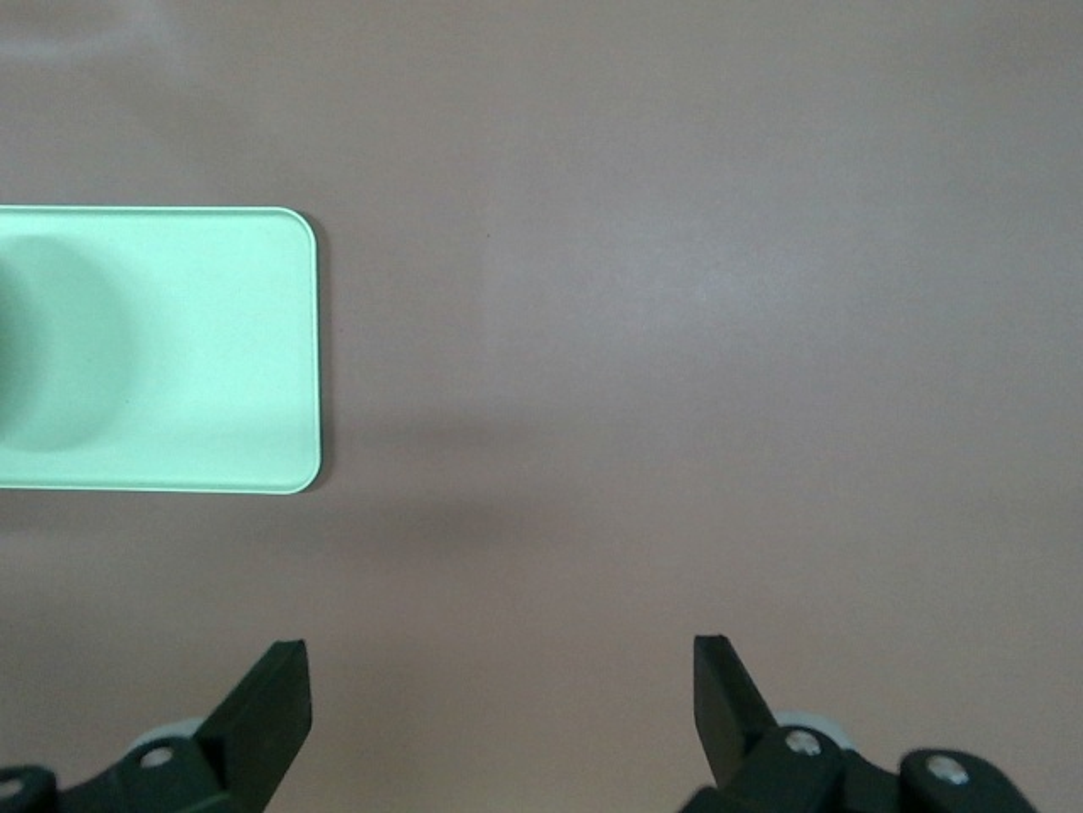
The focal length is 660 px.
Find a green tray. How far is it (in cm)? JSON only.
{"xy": [159, 356], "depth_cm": 61.8}
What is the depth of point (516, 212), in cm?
59.3
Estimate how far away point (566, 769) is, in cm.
65.1
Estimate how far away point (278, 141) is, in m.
0.594
